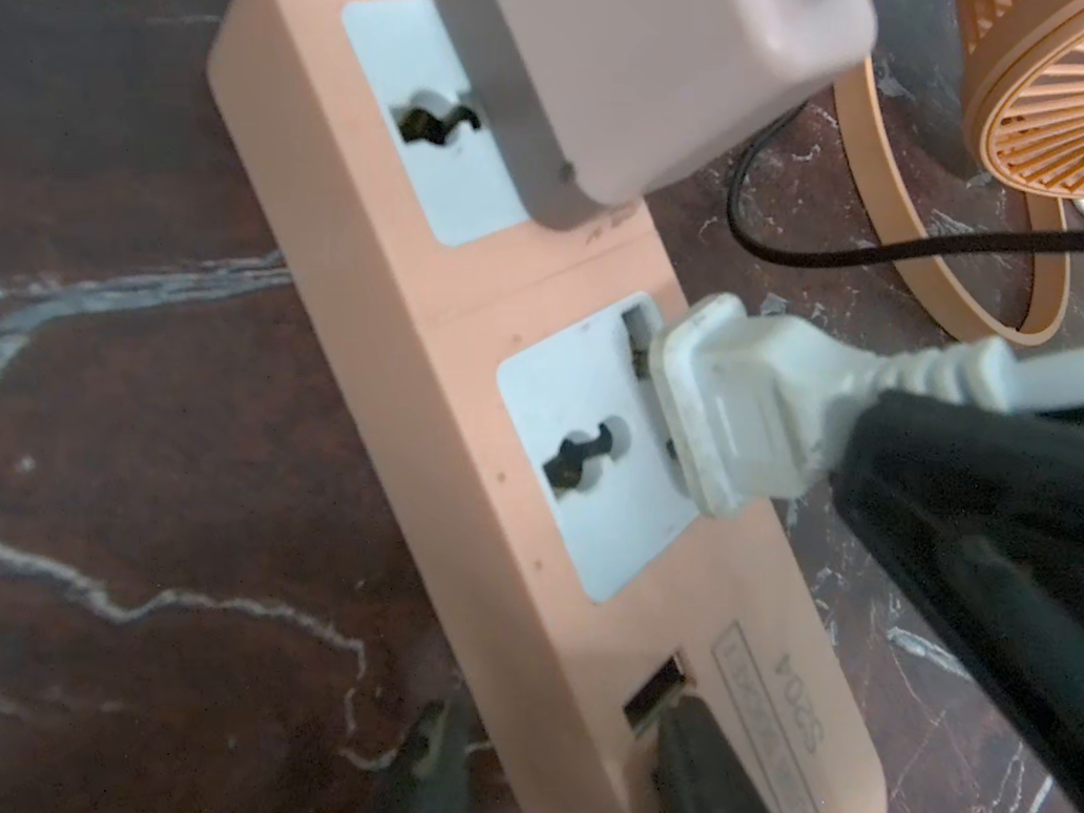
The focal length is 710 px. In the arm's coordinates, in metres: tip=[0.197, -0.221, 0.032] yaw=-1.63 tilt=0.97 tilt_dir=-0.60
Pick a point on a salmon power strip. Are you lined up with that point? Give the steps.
Salmon power strip: at (414, 310)
Where the gripper would land, going straight down: (556, 725)
Gap right in the picture ~ -0.027 m
Gap up in the picture ~ 0.048 m
Picture right, in the arm's axes = (cos(yaw), sin(yaw)) = (cos(-1.63), sin(-1.63)) = (-0.059, -0.998)
Picture up, in the arm's axes = (-sin(yaw), cos(yaw)) = (0.998, -0.059)
Move = gap right * picture right + gap up * picture up = -0.027 * (-0.059, -0.998) + 0.048 * (0.998, -0.059) = (0.049, 0.024) m
Target = tip + move = (0.197, -0.221) + (0.049, 0.024) = (0.246, -0.197) m
Length of the move = sqrt(0.049**2 + 0.024**2) = 0.055 m
Lined up (within 0.02 m)? 0.055 >= 0.02, so no
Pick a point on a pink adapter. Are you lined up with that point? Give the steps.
Pink adapter: at (654, 15)
Where the gripper would land, going straight down: (556, 725)
Gap right in the picture ~ -0.016 m, ignoring height (the point only appears right of the landing spot because of the viewpoint)
Gap up in the picture ~ 0.073 m
Picture right, in the arm's axes = (cos(yaw), sin(yaw)) = (cos(-1.63), sin(-1.63)) = (-0.059, -0.998)
Picture up, in the arm's axes = (-sin(yaw), cos(yaw)) = (0.998, -0.059)
Move = gap right * picture right + gap up * picture up = -0.016 * (-0.059, -0.998) + 0.073 * (0.998, -0.059) = (0.074, 0.012) m
Target = tip + move = (0.197, -0.221) + (0.074, 0.012) = (0.271, -0.209) m
Length of the move = sqrt(0.074**2 + 0.012**2) = 0.075 m
Lined up (within 0.02 m)? 0.075 >= 0.02, so no
